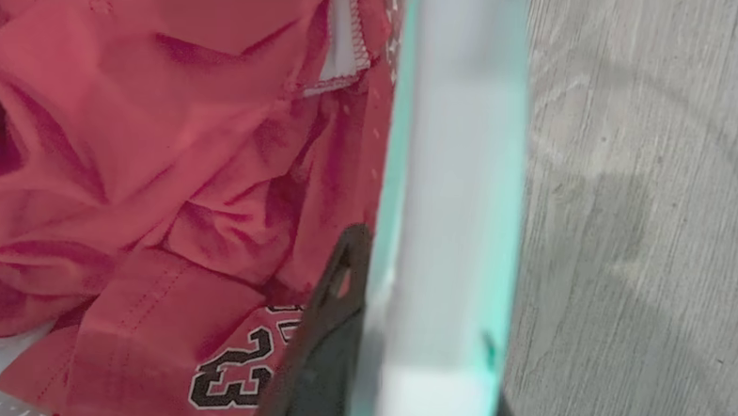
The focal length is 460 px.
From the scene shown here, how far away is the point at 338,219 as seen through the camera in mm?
197

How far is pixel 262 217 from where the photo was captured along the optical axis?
19.0 cm

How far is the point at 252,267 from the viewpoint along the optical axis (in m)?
0.198

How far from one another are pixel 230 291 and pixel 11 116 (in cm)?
10.2

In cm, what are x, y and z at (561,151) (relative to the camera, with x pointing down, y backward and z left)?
(-2.9, -23.4, -9.8)

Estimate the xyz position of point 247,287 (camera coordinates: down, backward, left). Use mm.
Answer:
(33, -202, 51)

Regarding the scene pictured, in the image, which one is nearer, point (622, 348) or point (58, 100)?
point (58, 100)

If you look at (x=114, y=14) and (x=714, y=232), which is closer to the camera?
(x=114, y=14)

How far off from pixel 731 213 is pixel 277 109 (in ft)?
0.756

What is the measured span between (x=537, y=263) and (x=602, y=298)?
39 mm

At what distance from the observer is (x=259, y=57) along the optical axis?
14.6 cm

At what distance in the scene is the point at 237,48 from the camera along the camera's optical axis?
13.5 cm

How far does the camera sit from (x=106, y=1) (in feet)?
0.387

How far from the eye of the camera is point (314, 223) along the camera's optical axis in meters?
0.197

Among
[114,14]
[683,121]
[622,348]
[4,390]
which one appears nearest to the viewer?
[114,14]

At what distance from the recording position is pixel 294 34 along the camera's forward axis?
0.143 metres

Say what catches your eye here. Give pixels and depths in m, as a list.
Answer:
- red jersey (60, 58): 0.148 m

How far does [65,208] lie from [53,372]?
67mm
